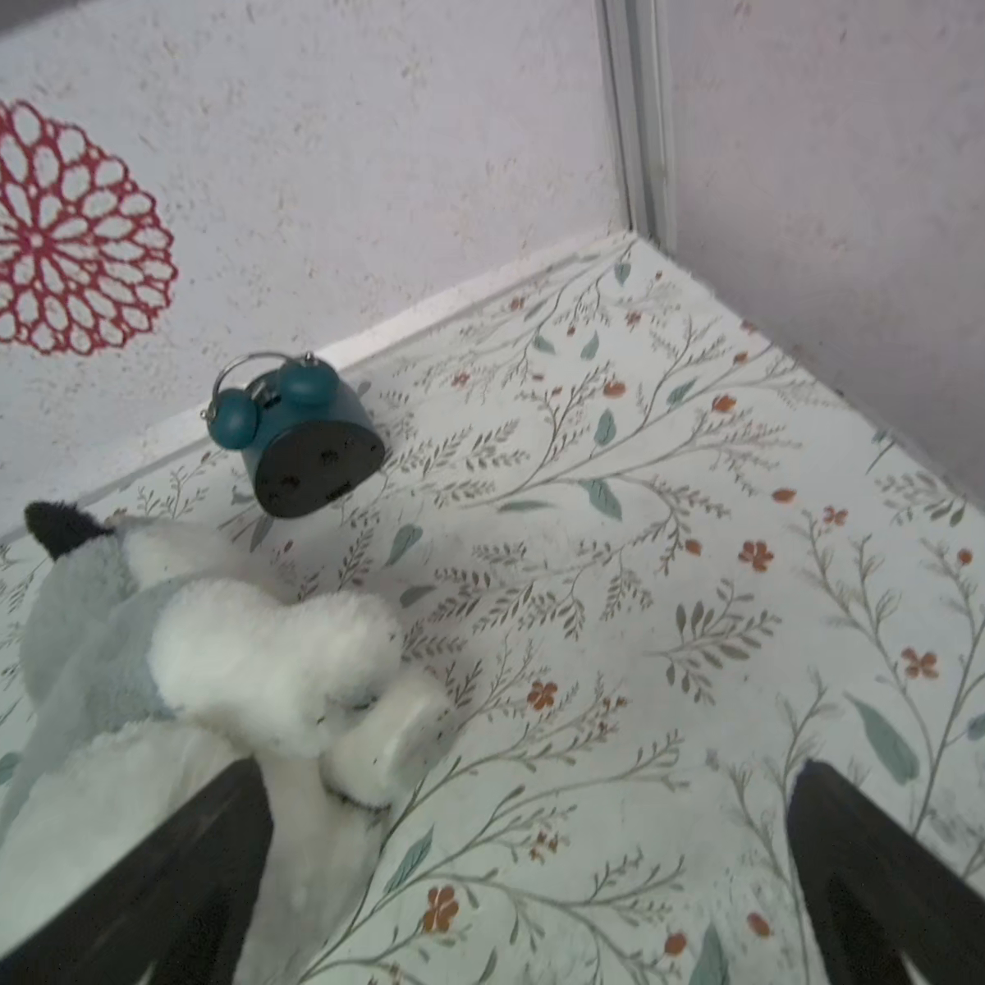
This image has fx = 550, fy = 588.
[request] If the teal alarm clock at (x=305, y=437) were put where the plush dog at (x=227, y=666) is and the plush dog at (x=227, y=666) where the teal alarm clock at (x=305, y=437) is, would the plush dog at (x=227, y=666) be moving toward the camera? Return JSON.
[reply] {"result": "no"}
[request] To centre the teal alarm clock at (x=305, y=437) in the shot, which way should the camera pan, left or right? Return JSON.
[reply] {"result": "left"}
